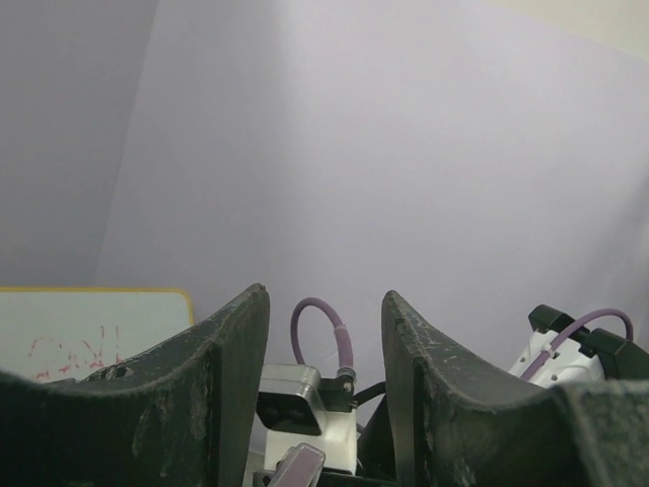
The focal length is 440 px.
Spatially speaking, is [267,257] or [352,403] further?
[267,257]

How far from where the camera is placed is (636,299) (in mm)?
749

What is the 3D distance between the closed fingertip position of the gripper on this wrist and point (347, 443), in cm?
15.4

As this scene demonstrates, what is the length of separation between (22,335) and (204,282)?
293 mm

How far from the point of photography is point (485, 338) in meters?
0.766

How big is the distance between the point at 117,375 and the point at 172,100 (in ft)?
2.558

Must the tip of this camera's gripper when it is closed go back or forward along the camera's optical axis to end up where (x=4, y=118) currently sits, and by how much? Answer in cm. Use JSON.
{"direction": "forward", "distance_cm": 39.6}

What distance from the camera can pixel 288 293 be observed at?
784 millimetres

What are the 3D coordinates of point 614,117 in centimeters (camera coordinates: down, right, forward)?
(-21.8, 50.0, 72.9)

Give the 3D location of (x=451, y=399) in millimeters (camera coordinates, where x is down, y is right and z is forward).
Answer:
(22, 18, 60)

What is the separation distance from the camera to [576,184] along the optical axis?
29.12 inches

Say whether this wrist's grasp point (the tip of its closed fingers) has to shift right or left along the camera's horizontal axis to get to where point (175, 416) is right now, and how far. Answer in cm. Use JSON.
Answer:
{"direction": "left", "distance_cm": 2.3}

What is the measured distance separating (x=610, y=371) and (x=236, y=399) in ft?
1.301

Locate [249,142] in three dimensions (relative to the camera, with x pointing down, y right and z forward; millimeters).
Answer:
(-175, -128, 766)

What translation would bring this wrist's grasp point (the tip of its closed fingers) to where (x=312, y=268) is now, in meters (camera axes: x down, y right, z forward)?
(0.026, -0.019, 0.628)

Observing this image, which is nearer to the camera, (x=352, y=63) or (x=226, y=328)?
(x=226, y=328)

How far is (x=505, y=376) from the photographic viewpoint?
7.7 centimetres

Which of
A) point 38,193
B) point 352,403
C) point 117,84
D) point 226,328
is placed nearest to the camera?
point 226,328

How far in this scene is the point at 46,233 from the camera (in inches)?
26.14

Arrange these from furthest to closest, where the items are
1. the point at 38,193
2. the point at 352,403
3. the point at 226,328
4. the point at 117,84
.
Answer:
the point at 117,84
the point at 38,193
the point at 352,403
the point at 226,328

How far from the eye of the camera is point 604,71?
72.4cm

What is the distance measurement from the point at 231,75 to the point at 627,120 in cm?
68.7

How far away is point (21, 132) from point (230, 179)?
30.3cm

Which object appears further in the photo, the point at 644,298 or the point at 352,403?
the point at 644,298

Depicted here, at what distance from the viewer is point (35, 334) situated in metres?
0.564

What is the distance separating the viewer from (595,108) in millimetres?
729

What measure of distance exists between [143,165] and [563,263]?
761 millimetres
